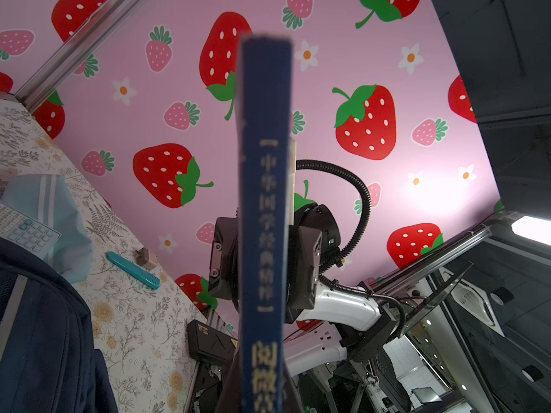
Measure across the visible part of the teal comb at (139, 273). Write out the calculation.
Actual span ≈ 14.2 cm
Edges: (107, 252), (159, 286)
Apparent span = √((159 − 107)² + (286 − 252)²) = 62 px
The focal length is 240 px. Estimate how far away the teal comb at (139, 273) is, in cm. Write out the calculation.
Depth = focal length × actual span ÷ apparent span = 240 × 14.2 ÷ 62 = 55.0 cm
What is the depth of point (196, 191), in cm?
70.7
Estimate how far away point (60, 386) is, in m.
0.249
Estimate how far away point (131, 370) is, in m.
0.443
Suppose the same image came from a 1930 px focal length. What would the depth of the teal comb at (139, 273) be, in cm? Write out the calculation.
Depth = focal length × actual span ÷ apparent span = 1930 × 14.2 ÷ 62 = 442.0 cm
